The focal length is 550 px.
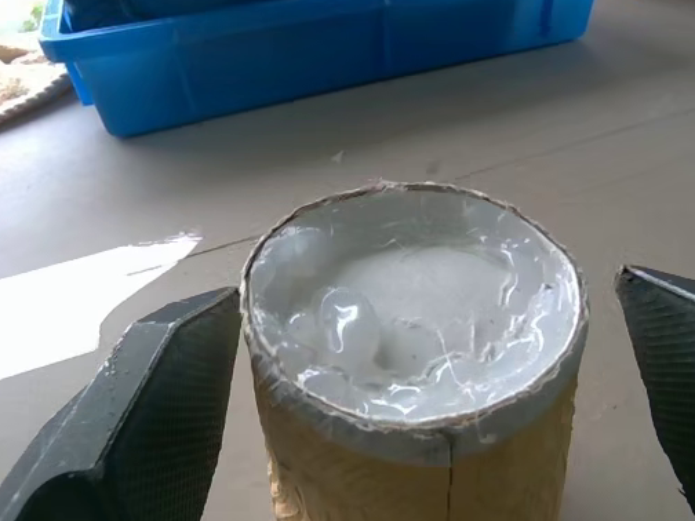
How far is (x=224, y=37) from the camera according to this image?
10.65 inches

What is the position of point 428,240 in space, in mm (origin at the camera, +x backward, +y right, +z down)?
(-90, 13, -3)

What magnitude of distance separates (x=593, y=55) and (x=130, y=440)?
1.244 ft

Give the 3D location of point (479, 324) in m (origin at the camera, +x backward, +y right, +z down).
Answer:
(-0.077, 0.019, 0.009)

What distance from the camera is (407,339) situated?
7.7cm

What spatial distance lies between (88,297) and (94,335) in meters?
0.02

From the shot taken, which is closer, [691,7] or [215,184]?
[215,184]

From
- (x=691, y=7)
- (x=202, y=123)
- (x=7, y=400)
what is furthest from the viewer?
(x=691, y=7)

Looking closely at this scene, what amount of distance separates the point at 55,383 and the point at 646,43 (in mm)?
400

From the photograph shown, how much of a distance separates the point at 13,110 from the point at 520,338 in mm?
331

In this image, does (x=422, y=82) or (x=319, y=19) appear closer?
(x=319, y=19)

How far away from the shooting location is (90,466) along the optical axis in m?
0.06

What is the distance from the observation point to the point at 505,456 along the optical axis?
69 mm

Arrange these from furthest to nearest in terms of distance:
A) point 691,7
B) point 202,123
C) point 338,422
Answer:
1. point 691,7
2. point 202,123
3. point 338,422

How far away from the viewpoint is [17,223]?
0.24 meters

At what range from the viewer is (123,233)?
22.5 cm

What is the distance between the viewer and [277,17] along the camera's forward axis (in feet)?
0.89

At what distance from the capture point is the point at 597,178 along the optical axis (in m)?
0.23

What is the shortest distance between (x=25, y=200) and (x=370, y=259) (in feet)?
0.73

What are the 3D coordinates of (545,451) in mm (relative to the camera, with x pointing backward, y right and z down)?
(-76, 28, 27)

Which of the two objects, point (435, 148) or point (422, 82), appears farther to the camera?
point (422, 82)

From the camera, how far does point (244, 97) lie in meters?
0.30

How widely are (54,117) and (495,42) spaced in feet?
0.87
